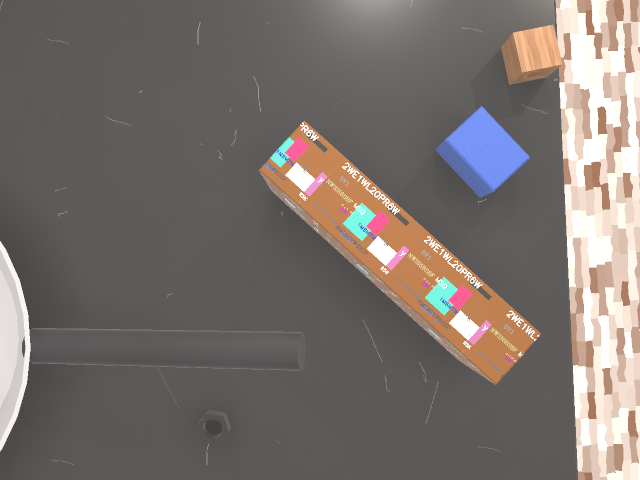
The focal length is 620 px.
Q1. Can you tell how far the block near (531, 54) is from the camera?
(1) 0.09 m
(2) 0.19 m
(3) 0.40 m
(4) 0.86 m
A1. 3

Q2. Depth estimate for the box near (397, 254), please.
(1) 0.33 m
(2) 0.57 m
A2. 1

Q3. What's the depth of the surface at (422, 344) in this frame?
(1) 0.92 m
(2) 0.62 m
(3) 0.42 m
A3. 3

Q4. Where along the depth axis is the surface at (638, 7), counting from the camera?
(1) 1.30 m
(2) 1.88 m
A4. 1

